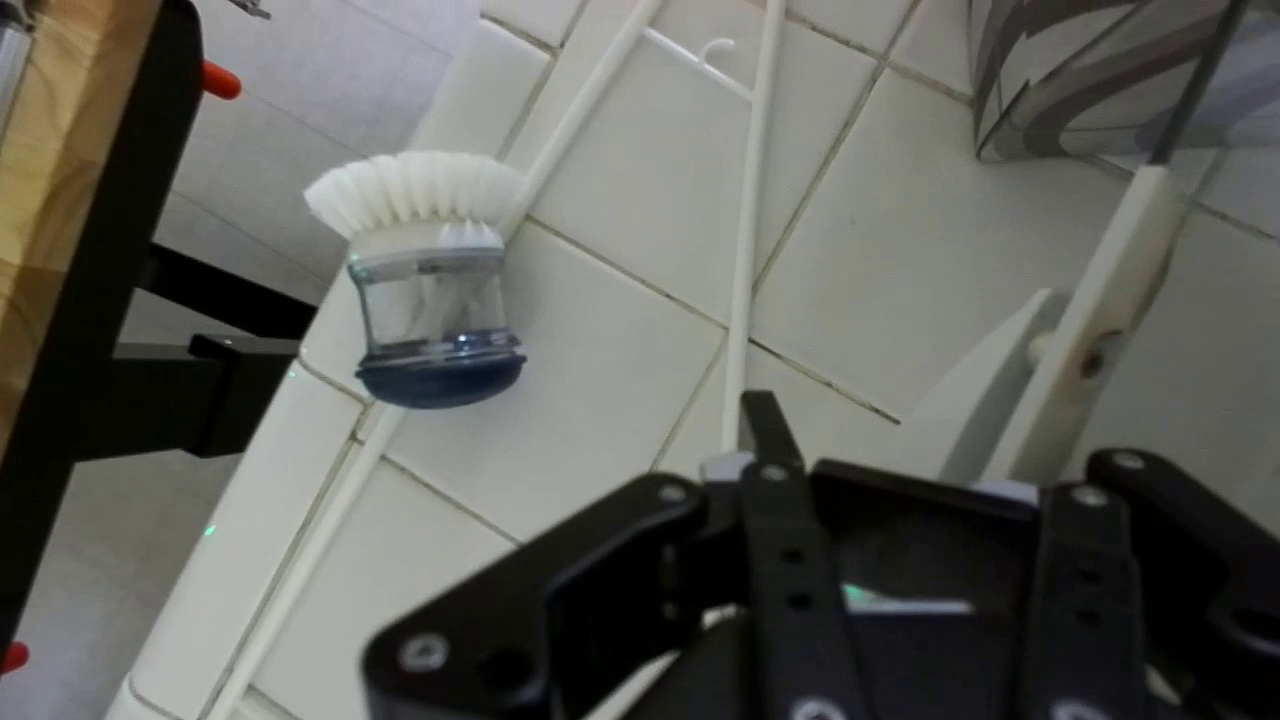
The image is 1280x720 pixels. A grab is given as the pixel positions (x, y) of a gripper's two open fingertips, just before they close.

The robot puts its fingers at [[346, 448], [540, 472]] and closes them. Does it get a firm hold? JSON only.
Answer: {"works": false, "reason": "misses"}

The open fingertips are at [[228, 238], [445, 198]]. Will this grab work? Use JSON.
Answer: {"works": false, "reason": "finger_hits_object"}

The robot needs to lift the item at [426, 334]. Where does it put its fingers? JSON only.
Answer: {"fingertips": [[329, 305], [563, 254]]}

